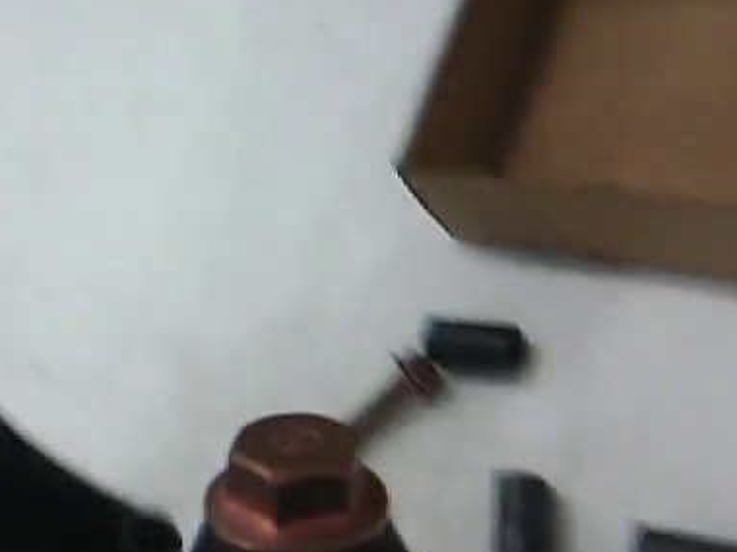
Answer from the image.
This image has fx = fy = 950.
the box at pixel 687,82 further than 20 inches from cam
No.

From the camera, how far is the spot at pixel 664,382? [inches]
11.5 inches.

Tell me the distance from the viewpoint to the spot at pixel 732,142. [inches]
12.3 inches.

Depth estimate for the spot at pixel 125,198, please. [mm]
416 millimeters.

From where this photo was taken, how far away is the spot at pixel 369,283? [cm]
34.7 centimeters.

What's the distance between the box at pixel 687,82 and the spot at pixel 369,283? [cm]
12.5 centimeters.

